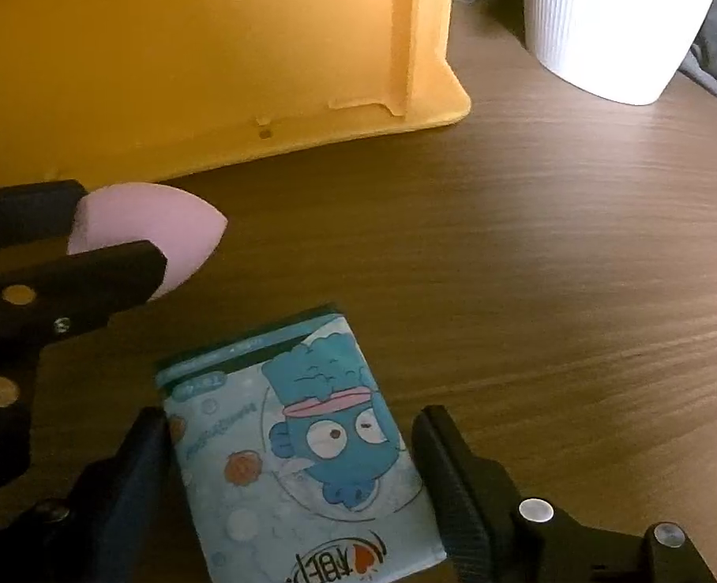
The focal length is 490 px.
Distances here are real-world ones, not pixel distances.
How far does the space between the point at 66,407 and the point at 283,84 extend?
14.6 centimetres

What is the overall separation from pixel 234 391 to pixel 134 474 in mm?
31

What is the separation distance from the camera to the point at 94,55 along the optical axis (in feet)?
0.46

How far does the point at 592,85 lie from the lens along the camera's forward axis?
0.26 metres

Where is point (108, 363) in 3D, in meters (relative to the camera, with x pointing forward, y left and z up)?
(0.142, 0.080, -0.024)

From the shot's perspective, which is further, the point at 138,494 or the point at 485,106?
the point at 485,106

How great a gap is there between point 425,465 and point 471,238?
10.4cm

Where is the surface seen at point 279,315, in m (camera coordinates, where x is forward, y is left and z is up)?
(0.157, 0.025, -0.008)

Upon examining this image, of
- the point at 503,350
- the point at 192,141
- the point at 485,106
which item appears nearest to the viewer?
the point at 503,350

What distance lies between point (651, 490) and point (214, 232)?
16.3cm

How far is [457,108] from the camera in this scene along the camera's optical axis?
20.8cm

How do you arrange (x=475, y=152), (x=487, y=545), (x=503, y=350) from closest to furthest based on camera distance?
(x=487, y=545) < (x=503, y=350) < (x=475, y=152)

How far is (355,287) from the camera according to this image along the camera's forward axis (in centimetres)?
16.6

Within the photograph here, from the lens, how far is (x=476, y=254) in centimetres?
17.8

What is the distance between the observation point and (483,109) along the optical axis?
23.8 cm

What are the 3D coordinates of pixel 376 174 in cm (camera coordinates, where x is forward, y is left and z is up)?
(20.1, -0.8, 4.9)

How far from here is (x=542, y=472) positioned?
0.429ft

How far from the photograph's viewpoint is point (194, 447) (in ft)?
0.33

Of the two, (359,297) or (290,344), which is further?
(359,297)

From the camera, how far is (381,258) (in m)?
0.17

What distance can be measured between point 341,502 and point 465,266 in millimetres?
105

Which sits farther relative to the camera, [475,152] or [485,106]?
[485,106]

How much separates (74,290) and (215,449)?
0.05 metres
